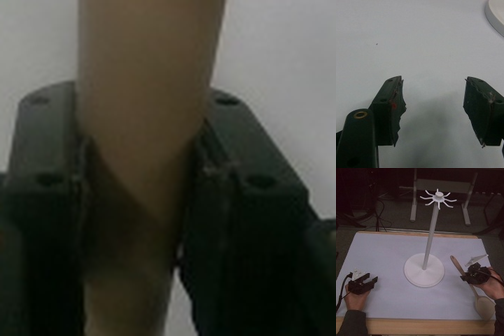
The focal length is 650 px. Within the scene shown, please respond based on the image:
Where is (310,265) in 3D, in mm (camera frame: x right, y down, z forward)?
(15, 11, 76)

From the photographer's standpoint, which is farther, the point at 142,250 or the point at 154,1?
the point at 142,250

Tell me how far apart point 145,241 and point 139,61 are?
0.030 meters

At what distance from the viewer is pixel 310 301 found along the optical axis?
0.245 feet

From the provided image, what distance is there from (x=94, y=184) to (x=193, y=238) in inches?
0.61

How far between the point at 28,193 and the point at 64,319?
18 mm

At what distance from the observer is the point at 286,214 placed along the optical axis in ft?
0.263

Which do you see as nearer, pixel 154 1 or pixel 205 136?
pixel 154 1

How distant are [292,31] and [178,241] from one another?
0.473 ft

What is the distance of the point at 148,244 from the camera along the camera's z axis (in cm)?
9.6

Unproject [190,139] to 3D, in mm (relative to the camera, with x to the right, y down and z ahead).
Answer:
(3, -4, 88)

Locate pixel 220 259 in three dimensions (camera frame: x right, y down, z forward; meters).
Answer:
(0.006, 0.011, 0.082)

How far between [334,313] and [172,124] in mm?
29

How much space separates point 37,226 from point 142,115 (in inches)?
0.75

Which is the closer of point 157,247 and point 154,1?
point 154,1

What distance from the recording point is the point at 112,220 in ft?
0.307

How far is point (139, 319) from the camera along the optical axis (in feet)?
0.347

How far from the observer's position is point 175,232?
0.322 ft

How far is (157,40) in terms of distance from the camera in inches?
2.96

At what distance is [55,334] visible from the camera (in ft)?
0.274

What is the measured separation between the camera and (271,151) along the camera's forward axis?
8.9cm
